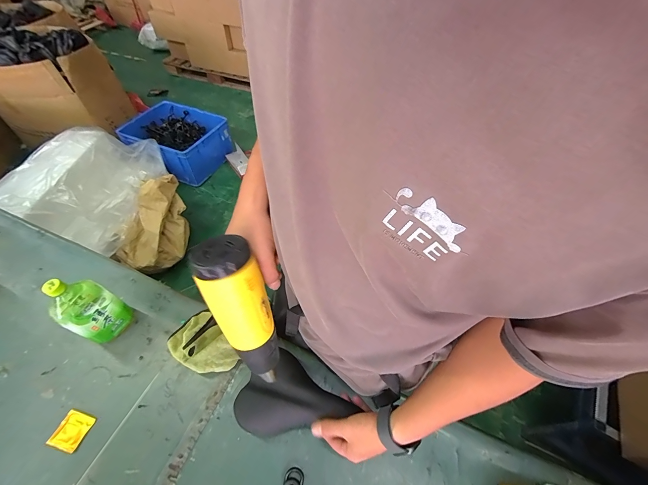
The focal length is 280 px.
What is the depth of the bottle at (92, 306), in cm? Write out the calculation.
Edge pixels: (42, 285), (125, 329)
Real span: about 20.8 cm
Span in pixels = sqrt((125 - 42)^2 + (329 - 285)^2) = 94 px
Depth = focal length * real span / span in pixels = 280 * 20.8 / 94 = 62.0 cm
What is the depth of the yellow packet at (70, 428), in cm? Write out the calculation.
Edge pixels: (84, 412), (58, 449)
Real span: about 9.1 cm
Span in pixels = sqrt((84 - 58)^2 + (449 - 412)^2) = 45 px
Depth = focal length * real span / span in pixels = 280 * 9.1 / 45 = 56.6 cm
